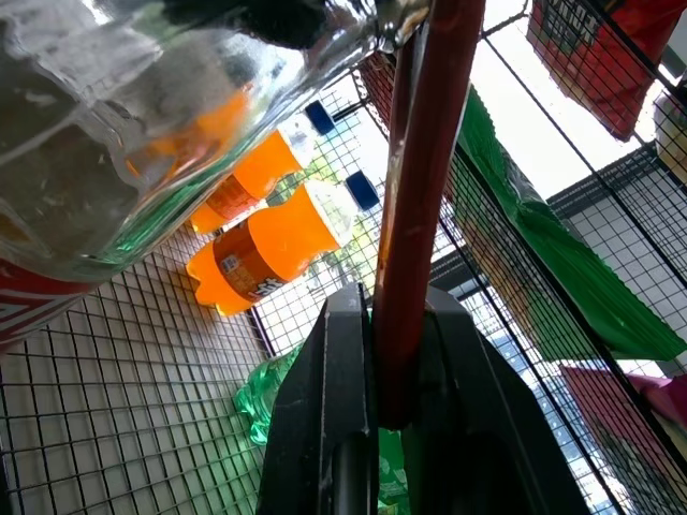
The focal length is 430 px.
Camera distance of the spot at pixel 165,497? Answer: 7.8 inches
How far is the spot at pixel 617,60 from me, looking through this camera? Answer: 11.1 inches
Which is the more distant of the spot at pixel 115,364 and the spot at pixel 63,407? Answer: The spot at pixel 115,364
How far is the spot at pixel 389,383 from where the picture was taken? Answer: 2.8 inches
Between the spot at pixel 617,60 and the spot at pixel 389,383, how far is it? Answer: 12.5 inches
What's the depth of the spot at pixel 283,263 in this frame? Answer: 12.7 inches
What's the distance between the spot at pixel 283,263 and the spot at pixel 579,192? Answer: 27.3 inches
